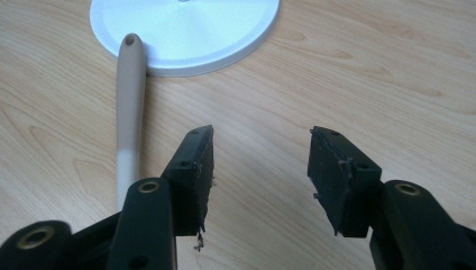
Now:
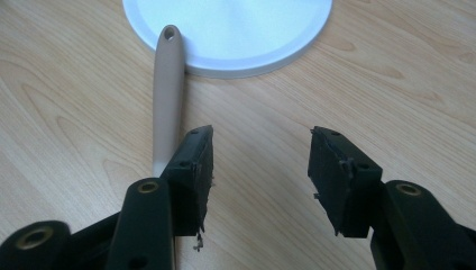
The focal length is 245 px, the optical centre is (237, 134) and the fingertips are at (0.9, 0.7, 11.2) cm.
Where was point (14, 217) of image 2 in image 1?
out of view
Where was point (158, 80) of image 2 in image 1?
[121, 84]
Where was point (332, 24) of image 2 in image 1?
[282, 19]
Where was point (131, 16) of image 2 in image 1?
[98, 32]
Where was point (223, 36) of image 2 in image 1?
[181, 39]
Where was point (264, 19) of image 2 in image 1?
[218, 21]
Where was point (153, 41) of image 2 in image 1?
[117, 50]
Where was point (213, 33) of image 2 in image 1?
[172, 37]
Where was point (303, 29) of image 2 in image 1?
[254, 25]
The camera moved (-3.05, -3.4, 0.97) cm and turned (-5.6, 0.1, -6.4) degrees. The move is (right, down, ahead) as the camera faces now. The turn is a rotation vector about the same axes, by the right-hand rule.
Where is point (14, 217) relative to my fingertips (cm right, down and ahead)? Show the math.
In image 1: out of view, so can't triangulate
Depth ≈ 17.8 cm
Right of the camera ≈ -16.4 cm
Down from the camera ≈ 6.1 cm
From the fingertips = (right, down, depth) - fingertips = (-16.4, 6.1, 17.8) - (0.9, 0.7, 11.2) = (-17.3, 5.4, 6.6) cm
Between the fingers? no
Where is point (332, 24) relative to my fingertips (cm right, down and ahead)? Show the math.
In image 1: (282, 19)
Lens distortion: small
With the camera's turn undone = (282, 19) rotated by (5.6, -0.1, 6.4) degrees = (298, -5)
Disparity in x = 298 - 332 = -34 px
Pixels from centre = 298 - 237 = 61 px
Depth = (focal length * move right - pixels from centre * move ahead) / disparity = (245 * (-3.05) - 61 * 0.97) / (-34) = (-747.25 - 59.17) / (-34) = -806.42 / (-34) = 23.7 cm
Right of the camera ≈ 9.3 cm
Down from the camera ≈ -10.8 cm
From the fingertips = (right, down, depth) - fingertips = (9.3, -10.8, 23.7) - (0.9, 0.7, 11.2) = (8.4, -11.5, 12.5) cm
Between the fingers? no
